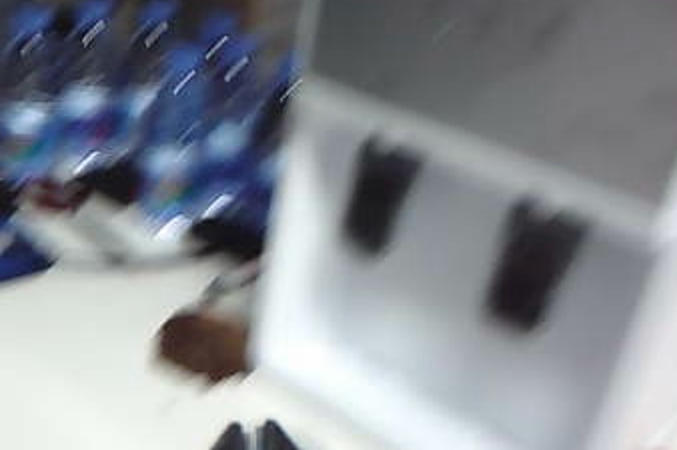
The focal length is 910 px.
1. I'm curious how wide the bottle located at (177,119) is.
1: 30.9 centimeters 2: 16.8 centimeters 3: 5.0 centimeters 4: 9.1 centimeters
3: 5.0 centimeters
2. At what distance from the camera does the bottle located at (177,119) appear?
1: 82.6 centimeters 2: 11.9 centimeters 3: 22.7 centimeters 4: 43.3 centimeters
1: 82.6 centimeters
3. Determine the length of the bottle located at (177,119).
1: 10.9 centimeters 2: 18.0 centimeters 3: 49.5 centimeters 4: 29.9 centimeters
2: 18.0 centimeters
